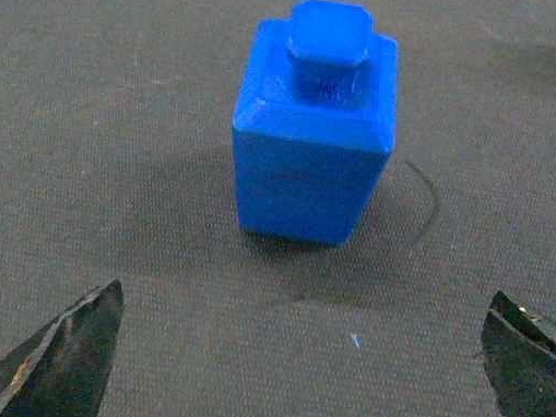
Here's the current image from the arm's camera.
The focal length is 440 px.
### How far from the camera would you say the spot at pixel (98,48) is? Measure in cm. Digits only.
24.0

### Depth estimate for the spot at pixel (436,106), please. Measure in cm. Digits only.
23.3

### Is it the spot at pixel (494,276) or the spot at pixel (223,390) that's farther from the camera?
spot at pixel (494,276)

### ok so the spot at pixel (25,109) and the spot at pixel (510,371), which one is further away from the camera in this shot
spot at pixel (25,109)

